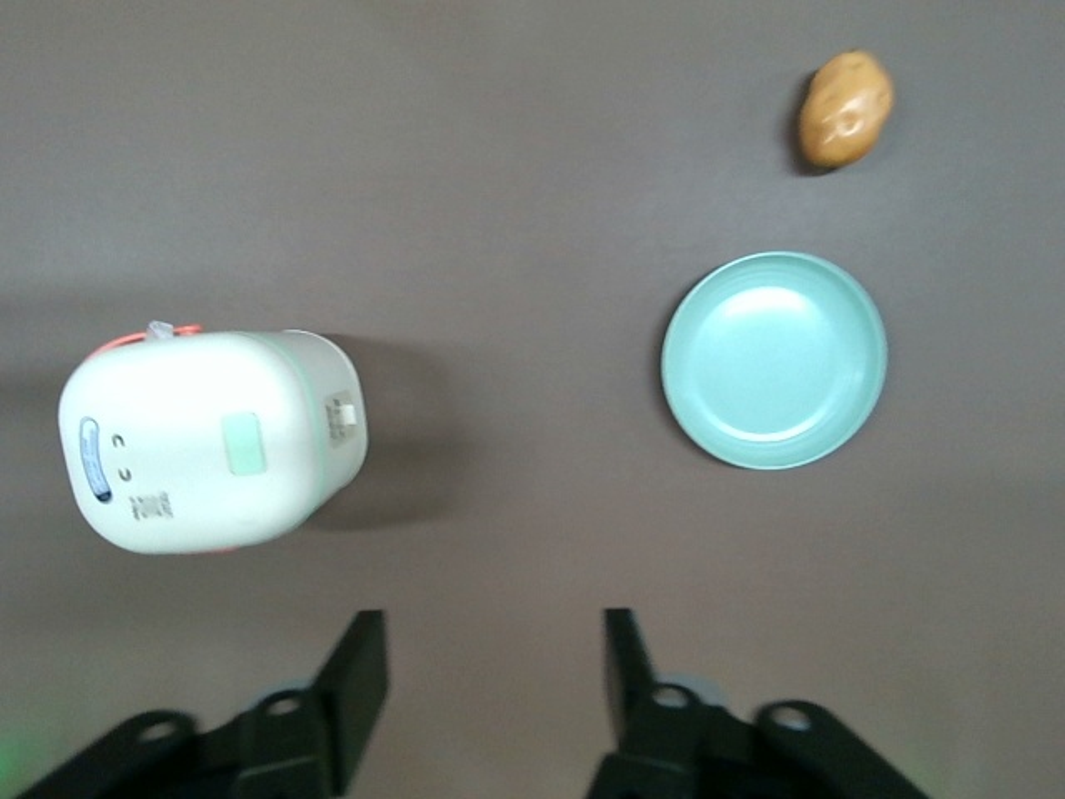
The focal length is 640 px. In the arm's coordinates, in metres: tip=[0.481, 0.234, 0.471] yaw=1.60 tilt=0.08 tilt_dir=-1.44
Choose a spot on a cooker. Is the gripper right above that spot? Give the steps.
Cooker: at (208, 440)
Going straight down, the gripper lands at: (570, 389)
Error right in the picture ≈ -0.252 m
Error up in the picture ≈ -0.012 m
Picture right, in the arm's axes = (cos(yaw), sin(yaw)) = (cos(1.60), sin(1.60)) = (-0.029, 1.000)
Picture up, in the arm's axes = (-sin(yaw), cos(yaw)) = (-1.000, -0.029)
Move = error right × picture right + error up × picture up = -0.252 × (-0.029, 1.000) + (-0.012) × (-1.000, -0.029) = (0.019, -0.252) m
New position = tip + move = (0.481, 0.234) + (0.019, -0.252) = (0.500, -0.018) m
Distance to move = √(0.019² + (-0.252)²) = 0.253 m
Lined up (within 0.02 m)? 0.253 ≥ 0.02, so no
